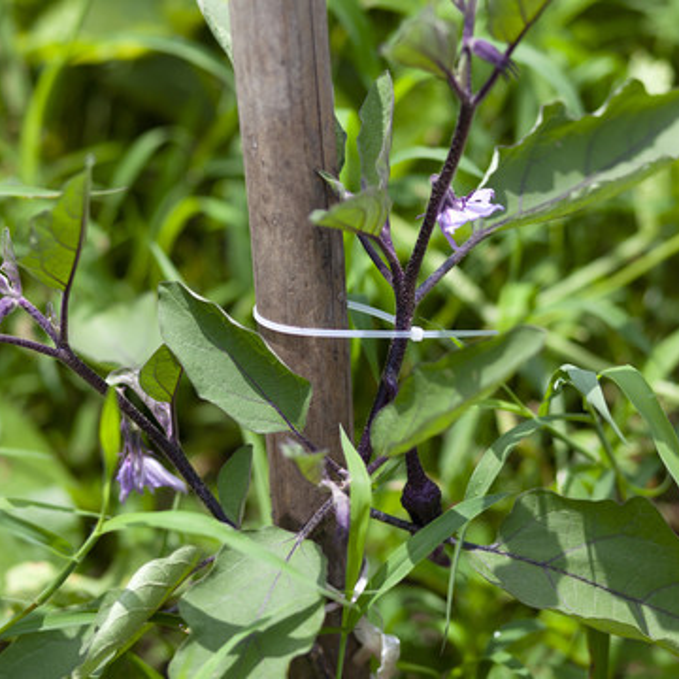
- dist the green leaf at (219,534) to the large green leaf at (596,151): 223 mm
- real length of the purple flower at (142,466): 41 mm
